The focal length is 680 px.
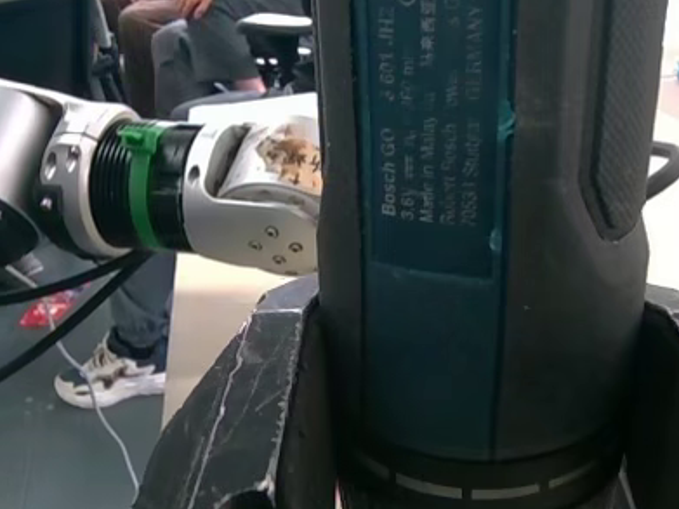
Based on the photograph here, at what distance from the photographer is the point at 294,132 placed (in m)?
0.283

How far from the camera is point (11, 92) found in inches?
12.04

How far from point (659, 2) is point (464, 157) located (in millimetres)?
23

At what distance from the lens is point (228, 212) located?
27.7 centimetres

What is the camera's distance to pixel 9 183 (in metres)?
0.289

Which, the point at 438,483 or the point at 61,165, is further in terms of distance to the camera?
the point at 61,165

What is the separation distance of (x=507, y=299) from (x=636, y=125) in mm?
21

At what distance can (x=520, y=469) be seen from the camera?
2.89 inches

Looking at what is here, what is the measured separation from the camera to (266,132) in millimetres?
286

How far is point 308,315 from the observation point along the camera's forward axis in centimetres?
7.7

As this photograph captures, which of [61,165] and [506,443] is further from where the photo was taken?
[61,165]

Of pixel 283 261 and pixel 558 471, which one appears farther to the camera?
pixel 283 261

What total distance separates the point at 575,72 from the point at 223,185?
0.233 meters

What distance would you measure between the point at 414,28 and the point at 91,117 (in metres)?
0.267

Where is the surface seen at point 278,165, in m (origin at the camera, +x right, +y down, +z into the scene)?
(-0.023, -0.035, 0.272)

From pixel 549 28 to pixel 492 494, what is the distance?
50 mm

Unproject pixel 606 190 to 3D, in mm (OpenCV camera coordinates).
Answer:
(25, -6, 62)

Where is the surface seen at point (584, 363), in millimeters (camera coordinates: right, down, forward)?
(26, 11, 69)

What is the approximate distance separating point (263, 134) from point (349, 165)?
225mm

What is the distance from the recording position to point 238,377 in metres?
0.069

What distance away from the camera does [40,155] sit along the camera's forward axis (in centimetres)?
30.1
